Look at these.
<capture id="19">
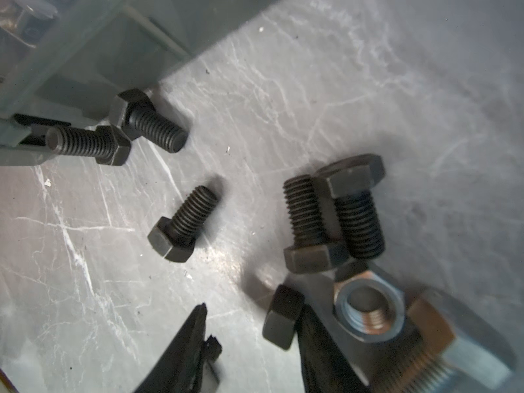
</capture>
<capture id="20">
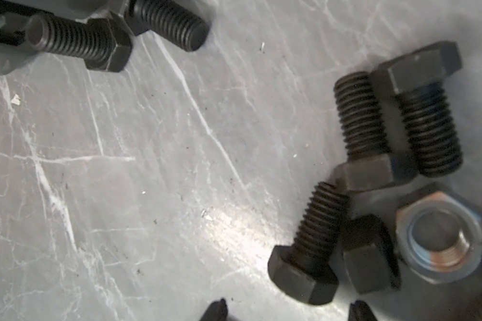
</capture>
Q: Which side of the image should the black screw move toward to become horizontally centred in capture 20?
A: right
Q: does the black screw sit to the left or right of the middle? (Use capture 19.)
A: left
